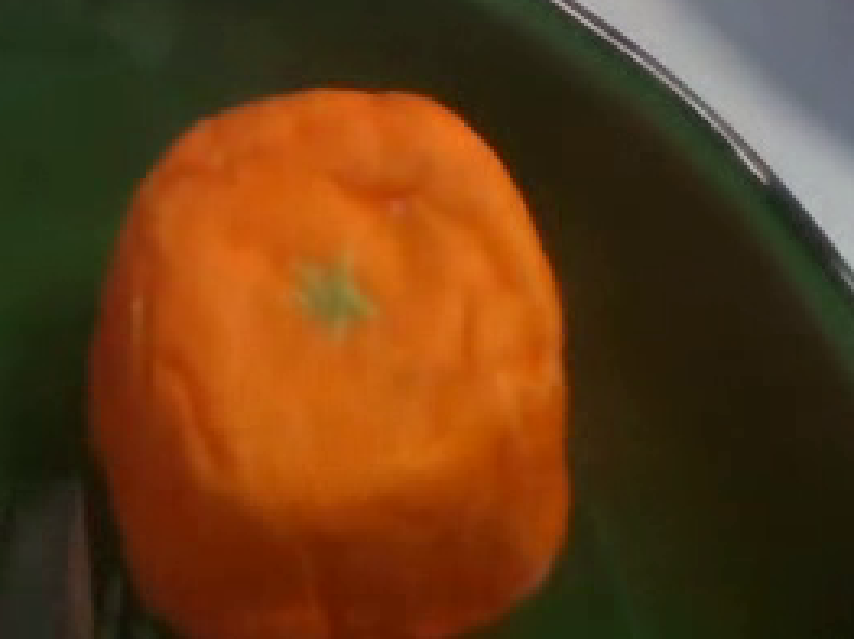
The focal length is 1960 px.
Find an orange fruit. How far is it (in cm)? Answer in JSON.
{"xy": [329, 325], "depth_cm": 21.4}
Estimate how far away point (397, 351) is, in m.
0.213
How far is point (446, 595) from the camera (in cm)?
22.8
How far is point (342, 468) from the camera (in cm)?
21.0
